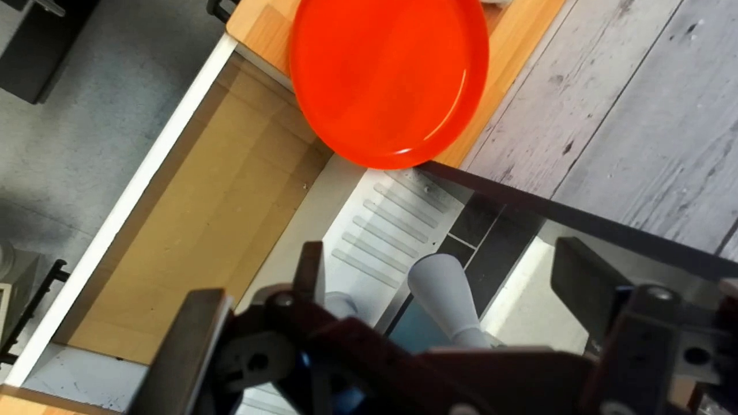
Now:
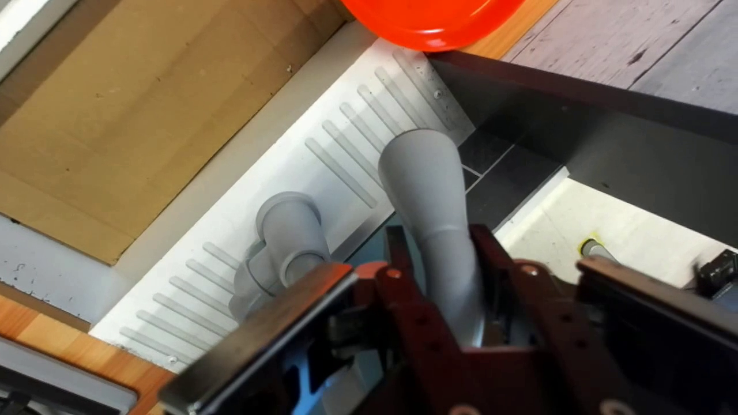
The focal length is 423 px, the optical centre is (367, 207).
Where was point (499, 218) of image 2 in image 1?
[496, 283]
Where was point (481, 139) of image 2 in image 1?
[470, 214]
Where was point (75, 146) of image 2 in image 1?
[155, 290]
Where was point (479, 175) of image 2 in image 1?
[475, 248]
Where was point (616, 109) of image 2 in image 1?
[548, 216]
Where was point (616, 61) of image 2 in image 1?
[554, 152]
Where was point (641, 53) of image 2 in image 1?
[570, 144]
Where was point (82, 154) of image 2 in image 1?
[161, 295]
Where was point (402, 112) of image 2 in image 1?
[402, 210]
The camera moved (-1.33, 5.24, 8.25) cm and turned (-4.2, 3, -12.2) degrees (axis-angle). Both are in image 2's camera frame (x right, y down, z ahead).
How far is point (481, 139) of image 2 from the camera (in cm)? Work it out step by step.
Same point in image 1: (470, 214)
Lens distortion: small
Without the rotation = (470, 214) rotated by (4.2, -3, 12.2) degrees = (446, 202)
Disparity in y = 202 - 139 = 63 px
Pixels from centre = 202 - 207 = -5 px
Depth = (focal length * move down - pixels from centre * move ahead) / disparity = (423 * 5.24 - (-5) * 8.25) / 63 = (2216.52 - (-41.25)) / 63 = 2257.77 / 63 = 35.8 cm
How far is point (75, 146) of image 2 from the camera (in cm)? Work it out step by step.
Same point in image 1: (155, 290)
Lens distortion: small
Without the rotation = (155, 290) rotated by (4.2, -3, 12.2) degrees = (119, 211)
Disparity in y = 211 - 146 = 65 px
Pixels from centre = 211 - 207 = 4 px
Depth = (focal length * move down - pixels from centre * move ahead) / disparity = (423 * 5.24 - 4 * 8.25) / 65 = (2216.52 - 33) / 65 = 2183.52 / 65 = 33.6 cm
